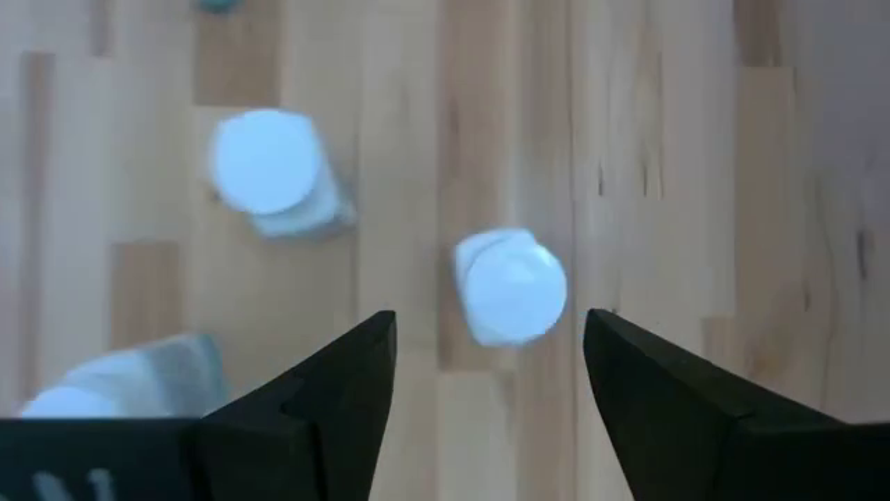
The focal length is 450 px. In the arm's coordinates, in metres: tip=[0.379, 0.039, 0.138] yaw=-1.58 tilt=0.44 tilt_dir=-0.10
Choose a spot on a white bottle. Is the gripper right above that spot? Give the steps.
White bottle: at (508, 270)
Spot straight below the gripper: (471, 316)
Gap right in the image ≈ 0.014 m
Gap up in the image ≈ 0.018 m
Image right, in the arm's axes = (cos(yaw), sin(yaw)) = (cos(-1.58), sin(-1.58)) = (-0.009, -1.000)
Image up, in the arm's axes = (-sin(yaw), cos(yaw)) = (1.000, -0.009)
Move = gap right × image right + gap up × image up = 0.014 × (-0.009, -1.000) + 0.018 × (1.000, -0.009) = (0.018, -0.014) m
Goal = tip + move = (0.379, 0.039) + (0.018, -0.014) = (0.397, 0.025) m
Distance to move = √(0.018² + (-0.014)²) = 0.023 m
Lined up (within 0.02 m)? 0.023 ≥ 0.02, so no
